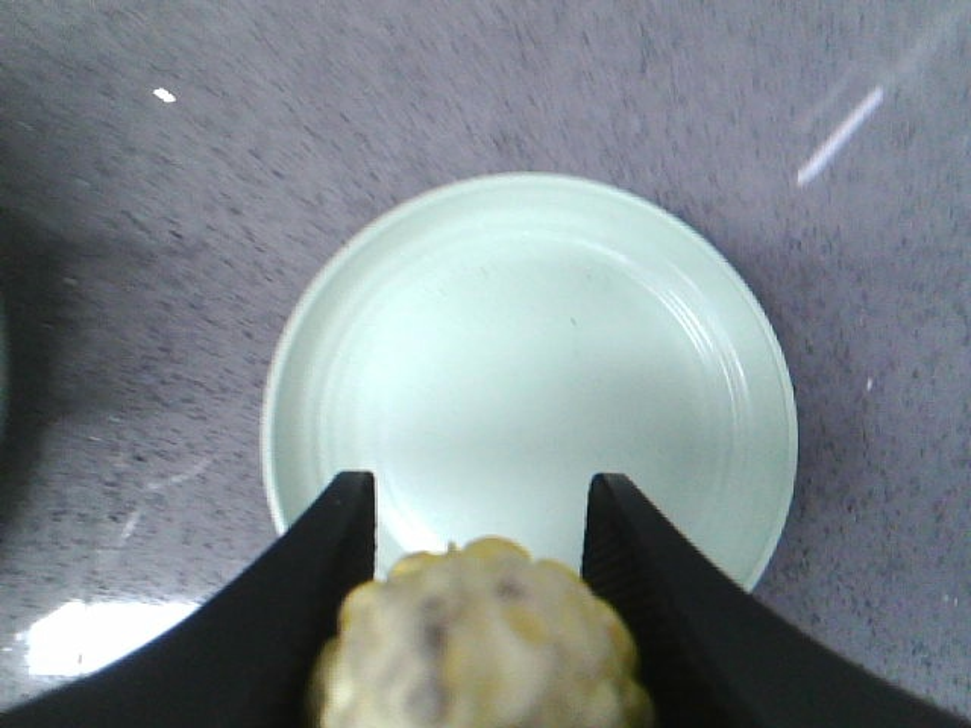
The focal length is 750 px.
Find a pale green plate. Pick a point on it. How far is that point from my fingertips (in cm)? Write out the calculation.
Where the fingertips would meet: pixel (493, 530), depth ≈ 12.0 cm
Pale green plate: pixel (521, 334), depth ≈ 31.0 cm
Ahead = object depth − fingertip depth = 31.0 − 12.0 = 19.0 cm
Right of the fingertips ≈ 1.1 cm
Down from the fingertips ≈ -3.4 cm
Distance = √(ahead² + right² + down²) = √(19.0² + 1.1² + (-3.4)²) = 19.3 cm
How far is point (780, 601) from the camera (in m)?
0.302
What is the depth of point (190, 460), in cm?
30.4
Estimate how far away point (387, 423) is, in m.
0.300
